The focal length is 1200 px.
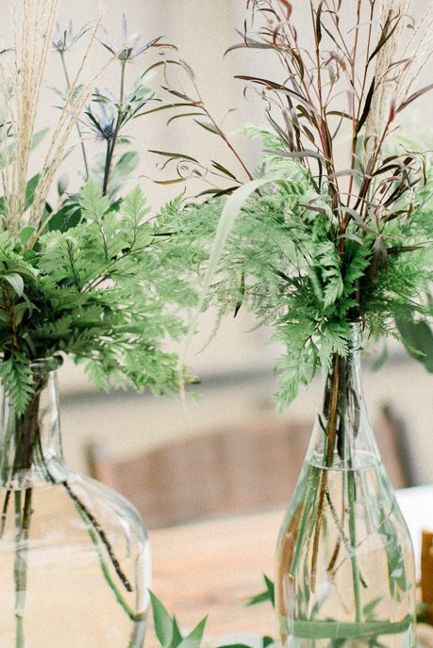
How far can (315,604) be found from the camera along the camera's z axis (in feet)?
2.92

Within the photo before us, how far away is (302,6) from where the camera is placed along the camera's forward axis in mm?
2703

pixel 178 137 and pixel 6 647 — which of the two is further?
pixel 178 137

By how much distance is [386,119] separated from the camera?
865mm

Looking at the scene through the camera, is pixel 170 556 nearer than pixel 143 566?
No

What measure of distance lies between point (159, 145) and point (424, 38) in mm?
2045

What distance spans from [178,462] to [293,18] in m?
1.36

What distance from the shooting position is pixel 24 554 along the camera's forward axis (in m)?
0.90

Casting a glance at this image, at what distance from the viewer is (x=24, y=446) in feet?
3.01

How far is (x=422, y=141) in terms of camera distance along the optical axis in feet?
3.57

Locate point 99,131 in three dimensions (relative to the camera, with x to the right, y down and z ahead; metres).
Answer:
(-0.09, -0.15, 0.91)

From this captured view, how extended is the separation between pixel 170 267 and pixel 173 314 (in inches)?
2.8

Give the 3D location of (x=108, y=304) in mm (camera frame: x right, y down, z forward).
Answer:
(-80, -15, 900)

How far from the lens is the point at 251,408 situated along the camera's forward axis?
2932 mm

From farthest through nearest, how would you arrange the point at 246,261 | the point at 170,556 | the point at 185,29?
the point at 185,29, the point at 170,556, the point at 246,261

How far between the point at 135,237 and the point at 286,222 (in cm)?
11

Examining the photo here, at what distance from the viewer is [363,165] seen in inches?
33.6

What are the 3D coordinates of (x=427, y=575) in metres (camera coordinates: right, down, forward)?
(0.20, 0.24, 1.16)

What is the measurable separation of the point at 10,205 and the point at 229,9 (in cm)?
206

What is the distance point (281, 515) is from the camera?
1.54 meters

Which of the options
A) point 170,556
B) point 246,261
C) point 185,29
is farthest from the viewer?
point 185,29

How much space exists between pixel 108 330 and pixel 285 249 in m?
0.17
